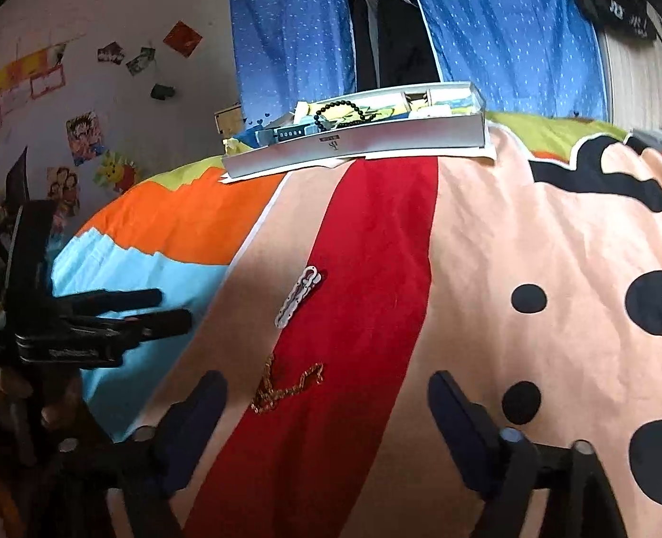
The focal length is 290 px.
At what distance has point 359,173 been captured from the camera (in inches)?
11.26

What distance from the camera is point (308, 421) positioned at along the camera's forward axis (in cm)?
15.1

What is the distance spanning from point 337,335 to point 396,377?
0.197 feet

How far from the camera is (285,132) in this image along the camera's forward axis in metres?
0.34

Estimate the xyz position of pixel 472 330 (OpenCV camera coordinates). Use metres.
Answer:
(0.093, 0.038, 0.172)

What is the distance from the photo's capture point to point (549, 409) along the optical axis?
11.7 centimetres

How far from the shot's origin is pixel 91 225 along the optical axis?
54.2 centimetres

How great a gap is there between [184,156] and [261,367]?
99.81 inches

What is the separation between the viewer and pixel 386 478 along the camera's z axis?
109mm

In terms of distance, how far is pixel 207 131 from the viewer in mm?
2300

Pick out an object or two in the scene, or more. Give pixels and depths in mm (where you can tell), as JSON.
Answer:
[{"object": "colourful bedspread", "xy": [537, 260], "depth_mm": 186}, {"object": "black bead bracelet", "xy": [344, 110]}, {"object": "gold chain", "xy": [286, 389]}, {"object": "white bracelet", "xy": [299, 296]}, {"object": "dark watch", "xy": [287, 133], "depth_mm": 337}, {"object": "white tray", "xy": [361, 139], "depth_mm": 288}]

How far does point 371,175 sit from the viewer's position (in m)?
0.28

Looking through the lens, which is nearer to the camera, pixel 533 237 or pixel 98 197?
pixel 533 237

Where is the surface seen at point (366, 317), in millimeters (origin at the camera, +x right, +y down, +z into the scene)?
(24, 32, 192)

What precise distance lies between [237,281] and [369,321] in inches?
5.48

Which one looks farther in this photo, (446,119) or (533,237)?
(446,119)

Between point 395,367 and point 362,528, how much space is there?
8.8 cm
